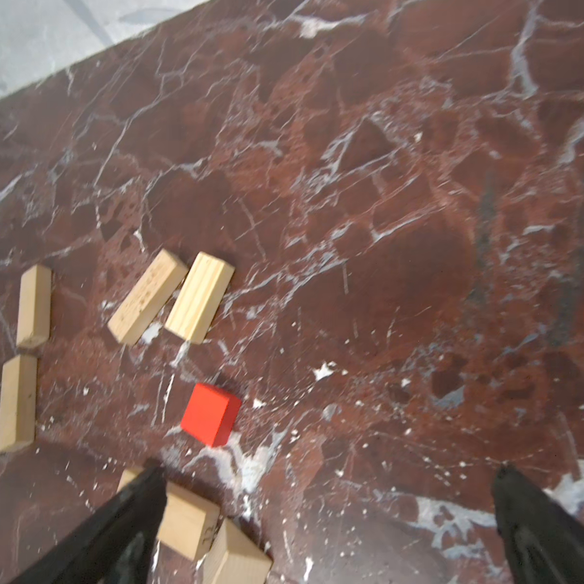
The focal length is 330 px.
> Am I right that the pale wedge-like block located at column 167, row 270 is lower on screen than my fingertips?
no
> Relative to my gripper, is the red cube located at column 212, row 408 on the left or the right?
left
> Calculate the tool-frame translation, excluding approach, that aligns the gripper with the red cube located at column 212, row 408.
left by 72 mm and down by 72 mm
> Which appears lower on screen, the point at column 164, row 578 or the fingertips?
the point at column 164, row 578
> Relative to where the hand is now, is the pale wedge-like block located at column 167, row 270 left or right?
left
